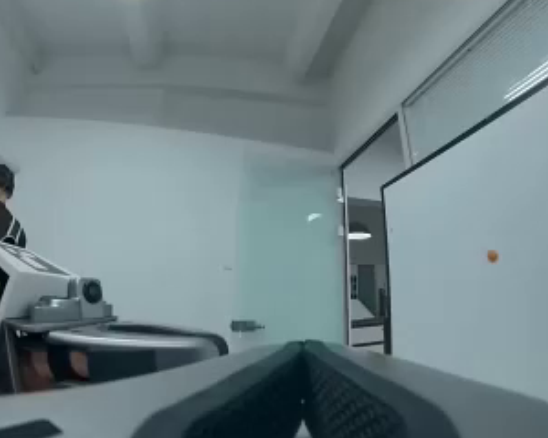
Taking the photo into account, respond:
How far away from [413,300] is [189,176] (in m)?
1.853

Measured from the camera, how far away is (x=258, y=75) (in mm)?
2670

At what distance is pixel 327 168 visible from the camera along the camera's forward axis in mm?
2400

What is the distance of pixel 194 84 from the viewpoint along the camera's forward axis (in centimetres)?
251.9

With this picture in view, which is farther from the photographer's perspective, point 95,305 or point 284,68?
point 284,68

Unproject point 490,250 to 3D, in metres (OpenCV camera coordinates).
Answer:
(0.579, 0.093, 0.614)

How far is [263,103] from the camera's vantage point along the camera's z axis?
268.5cm

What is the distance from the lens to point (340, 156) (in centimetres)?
239.9

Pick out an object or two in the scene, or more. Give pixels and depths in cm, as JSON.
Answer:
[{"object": "magnet", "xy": [494, 256], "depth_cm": 60.0}]

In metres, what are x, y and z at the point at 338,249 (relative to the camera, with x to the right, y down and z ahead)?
(0.543, 0.257, 2.270)

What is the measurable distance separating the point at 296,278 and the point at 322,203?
0.669m

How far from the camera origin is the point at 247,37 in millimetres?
2376

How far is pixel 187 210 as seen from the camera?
2.123 metres

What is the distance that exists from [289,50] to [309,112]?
670 millimetres

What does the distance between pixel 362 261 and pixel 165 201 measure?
3982mm

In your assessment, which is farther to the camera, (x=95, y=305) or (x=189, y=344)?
(x=95, y=305)

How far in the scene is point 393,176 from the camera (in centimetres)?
278.3

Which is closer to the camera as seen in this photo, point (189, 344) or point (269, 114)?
point (189, 344)
